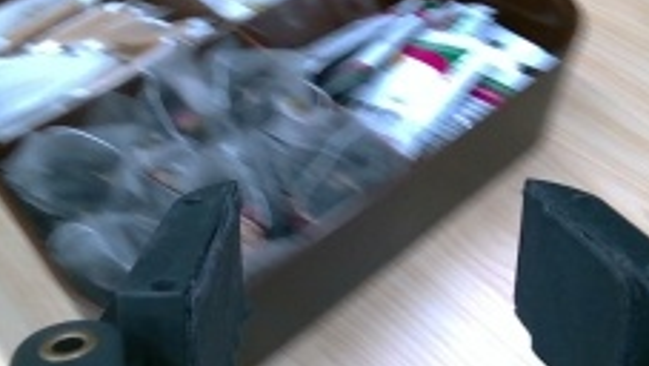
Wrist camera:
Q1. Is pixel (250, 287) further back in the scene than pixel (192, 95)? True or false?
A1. false

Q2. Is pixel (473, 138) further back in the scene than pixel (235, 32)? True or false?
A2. false

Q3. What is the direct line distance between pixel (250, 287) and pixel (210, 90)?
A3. 105 mm

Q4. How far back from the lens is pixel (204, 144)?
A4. 244 mm

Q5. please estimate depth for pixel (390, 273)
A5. 268 mm

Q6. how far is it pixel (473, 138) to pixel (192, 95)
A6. 119 mm

